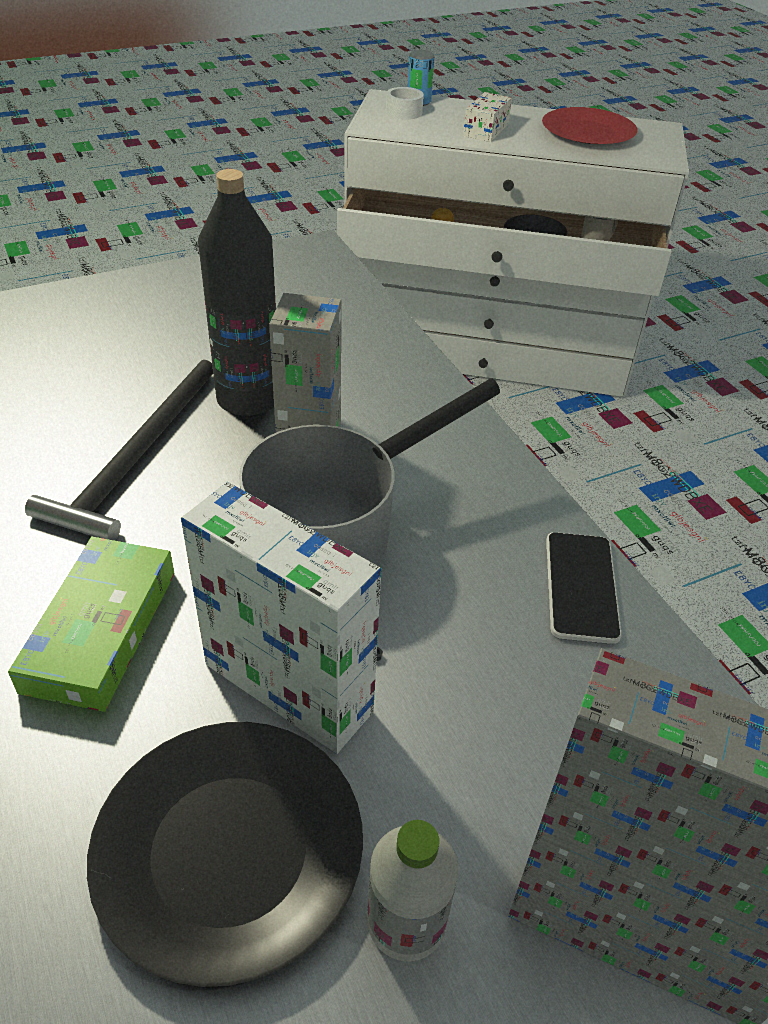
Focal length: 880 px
Prompt: What is the depth value of the bottle at 238,298? Give it in meters. Reply in plain English.
Response: Depth: 1.065 m.

Prompt: distance camera the box at 93,624
Give it in meters. Reply in plain English.
Response: Around 0.881 m.

Prompt: Work out how far the pot at 342,474 is from the bottle at 238,298. Give it in meters. Reply in plain English.
Response: That's roughly 0.246 m.

Prompt: closer to camera: the spot at 696,981 or the pot at 342,474? Reply in plain English.
Response: The spot at 696,981, it seems.

